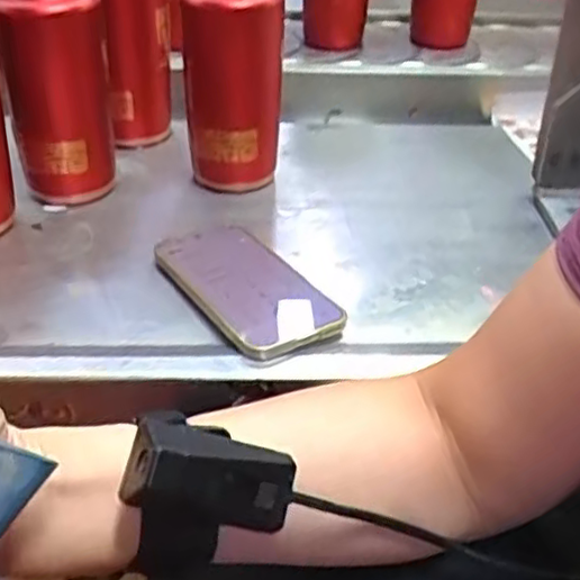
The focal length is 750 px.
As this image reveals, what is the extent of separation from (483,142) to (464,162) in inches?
2.62

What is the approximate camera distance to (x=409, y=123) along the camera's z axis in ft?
2.754

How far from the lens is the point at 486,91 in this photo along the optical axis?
2.914ft

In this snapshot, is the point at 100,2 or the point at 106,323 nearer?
the point at 106,323

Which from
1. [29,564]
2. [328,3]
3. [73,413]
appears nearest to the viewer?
[29,564]

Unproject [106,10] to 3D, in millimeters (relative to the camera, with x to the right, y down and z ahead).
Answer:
(-151, -230, 604)

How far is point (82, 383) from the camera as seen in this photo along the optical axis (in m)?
0.449

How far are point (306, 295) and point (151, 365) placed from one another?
11.8cm

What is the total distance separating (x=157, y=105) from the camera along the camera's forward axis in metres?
0.730

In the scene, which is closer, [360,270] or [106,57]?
[360,270]

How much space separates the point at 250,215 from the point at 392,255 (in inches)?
5.18

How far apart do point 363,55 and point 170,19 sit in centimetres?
29.6

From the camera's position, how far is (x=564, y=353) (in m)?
0.345

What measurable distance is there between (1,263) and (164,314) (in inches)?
6.00

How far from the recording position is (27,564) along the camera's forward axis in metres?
0.307

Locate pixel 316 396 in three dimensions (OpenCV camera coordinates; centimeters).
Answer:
(1.4, 5.6, 40.2)

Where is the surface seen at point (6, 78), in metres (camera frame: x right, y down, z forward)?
(-0.228, -0.170, 0.593)

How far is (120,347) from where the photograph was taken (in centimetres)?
47.3

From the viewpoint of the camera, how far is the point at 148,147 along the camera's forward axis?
0.749 metres

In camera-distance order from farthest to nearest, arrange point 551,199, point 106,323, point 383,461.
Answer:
1. point 551,199
2. point 106,323
3. point 383,461

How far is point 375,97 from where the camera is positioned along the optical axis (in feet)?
2.922

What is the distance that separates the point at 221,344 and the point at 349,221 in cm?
20.1

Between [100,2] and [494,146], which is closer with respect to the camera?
[100,2]
